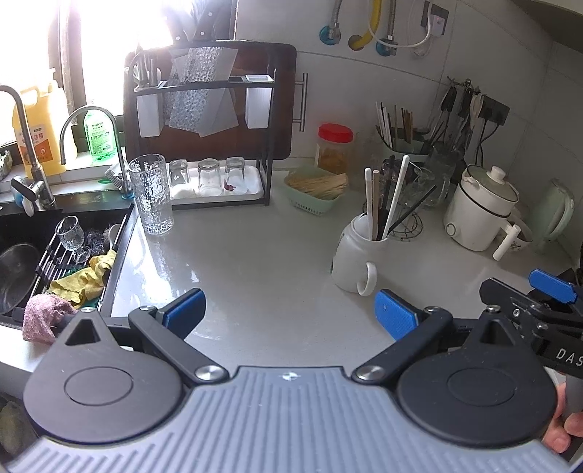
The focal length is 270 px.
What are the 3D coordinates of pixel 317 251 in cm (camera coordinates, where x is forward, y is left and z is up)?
(56.6, -5.6, -4.5)

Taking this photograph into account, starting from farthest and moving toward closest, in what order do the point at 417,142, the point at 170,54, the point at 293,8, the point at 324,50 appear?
the point at 417,142
the point at 324,50
the point at 293,8
the point at 170,54

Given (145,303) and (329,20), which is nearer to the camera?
(145,303)

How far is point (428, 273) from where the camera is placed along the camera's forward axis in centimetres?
54.8

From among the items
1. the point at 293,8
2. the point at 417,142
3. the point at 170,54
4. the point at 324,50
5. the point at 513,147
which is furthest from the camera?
the point at 513,147

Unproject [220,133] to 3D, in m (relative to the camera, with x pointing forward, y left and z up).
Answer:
(0.604, 0.166, 0.229)

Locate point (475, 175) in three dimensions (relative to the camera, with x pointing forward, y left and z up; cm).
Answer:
(56.2, -46.2, 13.7)

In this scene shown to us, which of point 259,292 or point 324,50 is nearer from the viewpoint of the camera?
point 259,292

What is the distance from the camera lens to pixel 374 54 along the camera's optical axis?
59.8 cm

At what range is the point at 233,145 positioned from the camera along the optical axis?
0.63 metres

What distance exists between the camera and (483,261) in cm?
59.6

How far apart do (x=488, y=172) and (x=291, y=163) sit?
22.23 inches

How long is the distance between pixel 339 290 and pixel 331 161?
0.36m

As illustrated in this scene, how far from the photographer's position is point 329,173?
0.70 m

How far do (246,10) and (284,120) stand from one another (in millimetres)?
305

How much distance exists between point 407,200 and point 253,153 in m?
0.42

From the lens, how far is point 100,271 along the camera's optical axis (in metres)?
0.46

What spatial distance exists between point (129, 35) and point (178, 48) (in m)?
0.35

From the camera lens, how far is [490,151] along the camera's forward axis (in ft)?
2.92

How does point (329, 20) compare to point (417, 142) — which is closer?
point (329, 20)

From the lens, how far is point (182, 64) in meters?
0.42

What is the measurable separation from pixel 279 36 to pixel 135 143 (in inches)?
16.33

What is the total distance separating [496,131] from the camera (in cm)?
82.5
